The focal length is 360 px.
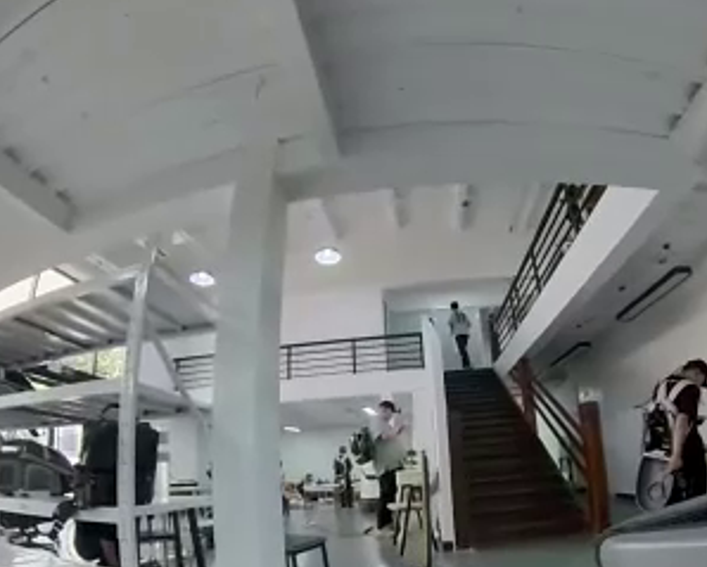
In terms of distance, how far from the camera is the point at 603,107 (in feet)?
5.659

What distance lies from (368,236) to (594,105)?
6239mm

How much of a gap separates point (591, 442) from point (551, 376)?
256.3cm

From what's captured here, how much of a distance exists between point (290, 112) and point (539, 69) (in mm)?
1276

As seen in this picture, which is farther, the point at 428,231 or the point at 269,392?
the point at 428,231

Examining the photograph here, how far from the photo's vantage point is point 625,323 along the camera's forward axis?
3917mm

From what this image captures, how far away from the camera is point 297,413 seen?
22.468 ft

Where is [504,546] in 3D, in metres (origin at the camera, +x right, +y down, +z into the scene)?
(1.261, 2.238, 2.315)

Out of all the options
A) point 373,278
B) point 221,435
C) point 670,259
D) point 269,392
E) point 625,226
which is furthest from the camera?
point 373,278

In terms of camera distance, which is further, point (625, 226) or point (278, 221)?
point (625, 226)

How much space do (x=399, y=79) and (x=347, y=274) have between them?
596.5 centimetres

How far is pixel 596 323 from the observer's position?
420.3 centimetres

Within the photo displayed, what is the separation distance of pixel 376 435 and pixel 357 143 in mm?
3252

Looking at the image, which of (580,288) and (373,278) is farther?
(373,278)

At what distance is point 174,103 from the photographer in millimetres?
1861

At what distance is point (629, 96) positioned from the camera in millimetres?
1614

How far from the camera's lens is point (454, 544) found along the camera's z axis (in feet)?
8.268

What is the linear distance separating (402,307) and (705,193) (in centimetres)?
576.6

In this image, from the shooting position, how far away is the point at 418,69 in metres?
1.731

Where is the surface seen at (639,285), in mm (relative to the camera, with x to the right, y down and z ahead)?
(3146, -169, 3299)

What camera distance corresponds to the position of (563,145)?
186.7cm

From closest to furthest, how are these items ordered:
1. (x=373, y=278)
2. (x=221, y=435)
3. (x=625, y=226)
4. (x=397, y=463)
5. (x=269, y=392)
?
(x=221, y=435), (x=269, y=392), (x=625, y=226), (x=397, y=463), (x=373, y=278)

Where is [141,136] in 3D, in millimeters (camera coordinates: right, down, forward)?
(-1209, -884, 2018)
